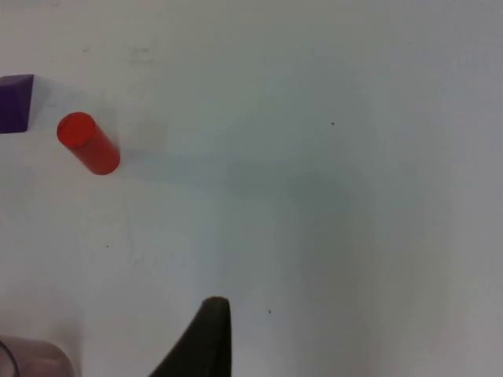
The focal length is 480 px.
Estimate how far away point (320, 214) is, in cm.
39.0
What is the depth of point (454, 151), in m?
0.404
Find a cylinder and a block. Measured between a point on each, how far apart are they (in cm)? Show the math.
Cylinder: pixel (89, 143), depth ≈ 35.9 cm
Block: pixel (16, 103), depth ≈ 41.3 cm
Offset in the image plane ≈ 9.0 cm
Depth offset = 41.3 − 35.9 = 5.4 cm
Straight-line distance = √(offset in the image plane² + depth offset²) = √(9.0² + 5.4²) = 10.5 cm
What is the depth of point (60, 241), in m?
0.392
